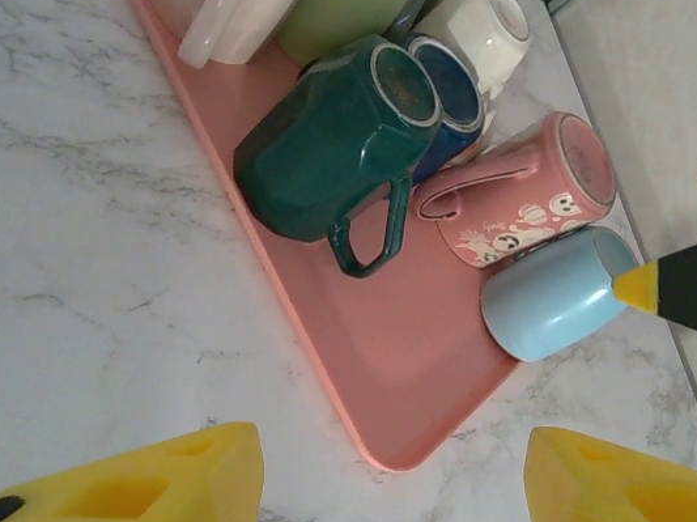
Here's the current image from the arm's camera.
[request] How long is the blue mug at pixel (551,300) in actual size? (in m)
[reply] 0.122 metres
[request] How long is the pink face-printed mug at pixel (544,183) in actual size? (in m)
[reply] 0.140 metres
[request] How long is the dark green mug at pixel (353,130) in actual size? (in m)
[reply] 0.124 metres
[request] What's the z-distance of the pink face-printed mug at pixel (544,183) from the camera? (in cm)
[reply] 35.2 centimetres
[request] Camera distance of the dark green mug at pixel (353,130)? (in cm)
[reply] 25.1 centimetres
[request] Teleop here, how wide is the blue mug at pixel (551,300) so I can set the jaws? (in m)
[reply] 0.075 metres
